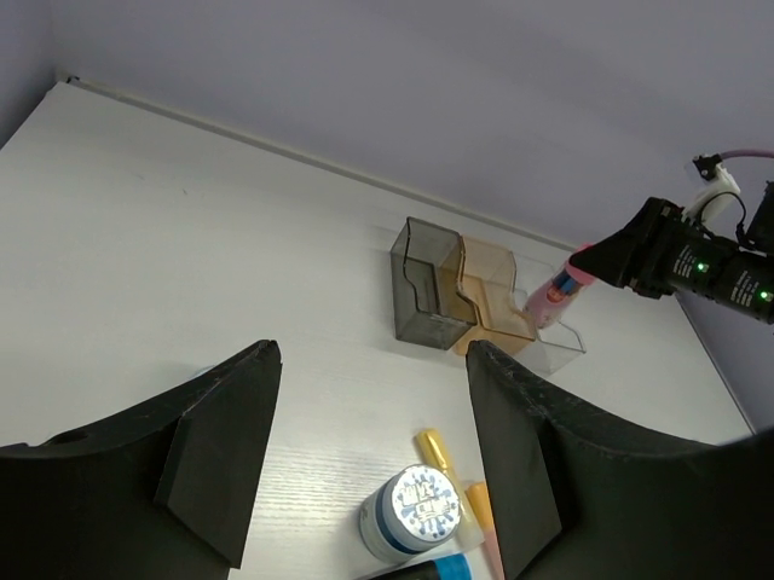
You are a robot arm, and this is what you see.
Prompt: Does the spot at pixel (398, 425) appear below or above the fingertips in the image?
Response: below

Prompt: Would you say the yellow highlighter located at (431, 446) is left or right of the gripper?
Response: right

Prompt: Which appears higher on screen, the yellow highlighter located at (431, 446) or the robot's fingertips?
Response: the robot's fingertips

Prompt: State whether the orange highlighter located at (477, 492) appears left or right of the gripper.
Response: right

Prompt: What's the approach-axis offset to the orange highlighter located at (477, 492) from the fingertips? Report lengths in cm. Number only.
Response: 6.2

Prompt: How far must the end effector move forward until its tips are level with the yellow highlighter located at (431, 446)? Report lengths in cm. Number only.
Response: 10.2

